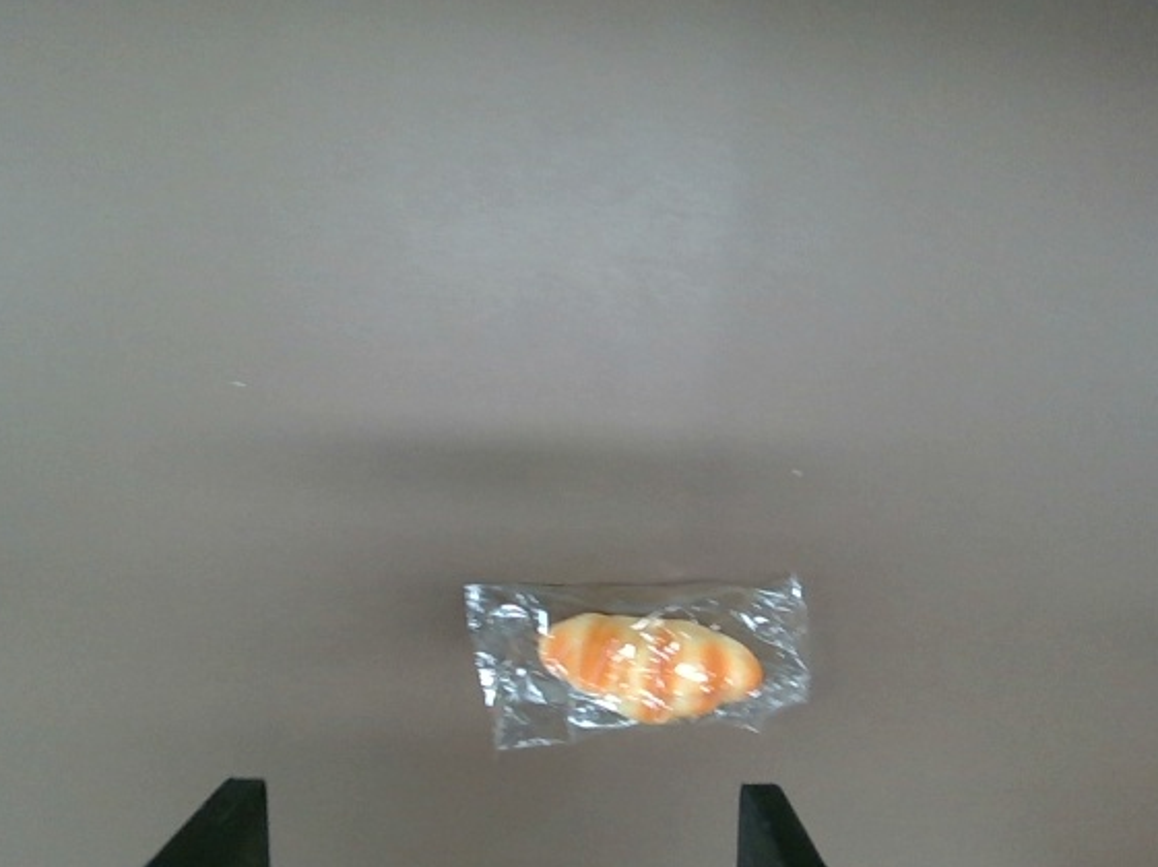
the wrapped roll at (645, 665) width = 6.3cm.
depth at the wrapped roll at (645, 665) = 45.9cm.
